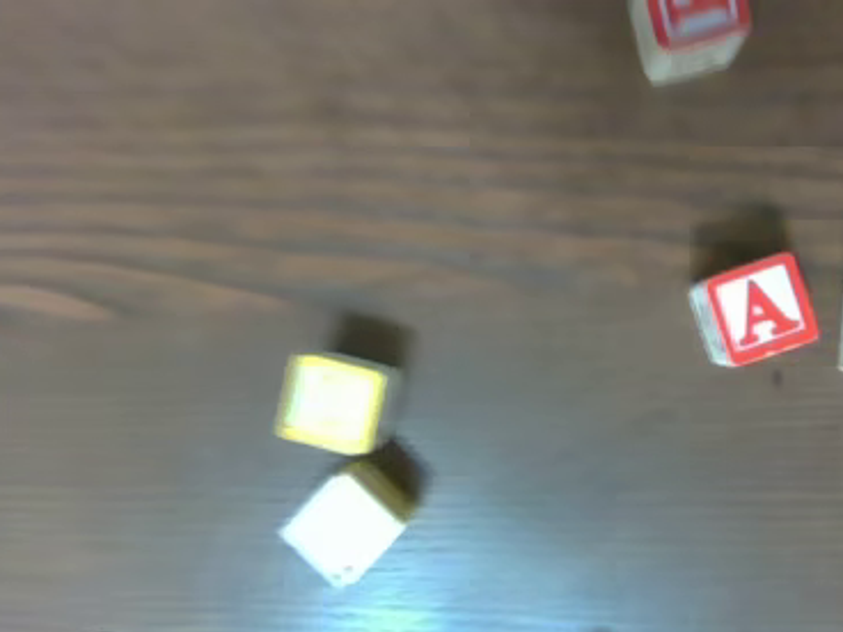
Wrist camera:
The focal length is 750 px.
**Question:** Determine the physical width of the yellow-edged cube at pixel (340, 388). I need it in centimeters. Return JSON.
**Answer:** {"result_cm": 3.5}

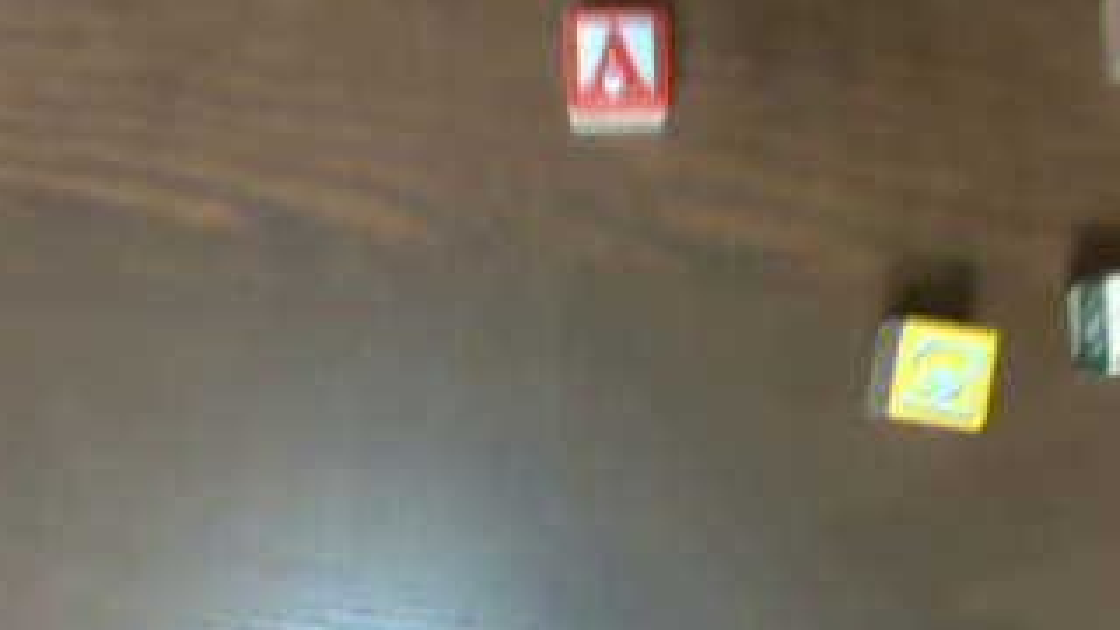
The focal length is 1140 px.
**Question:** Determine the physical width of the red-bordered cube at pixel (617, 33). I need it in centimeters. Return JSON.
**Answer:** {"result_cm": 3.0}

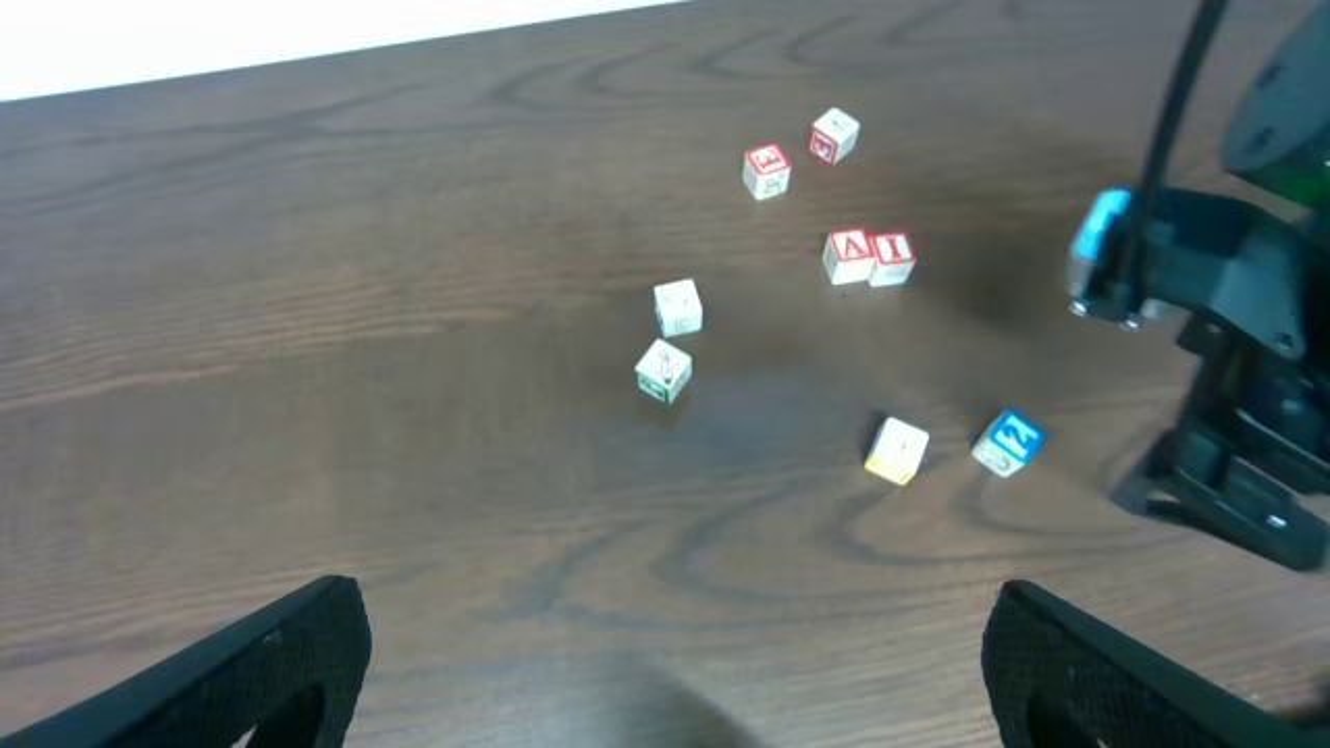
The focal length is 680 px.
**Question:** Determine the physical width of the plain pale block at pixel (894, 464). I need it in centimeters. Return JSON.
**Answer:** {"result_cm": 3.2}

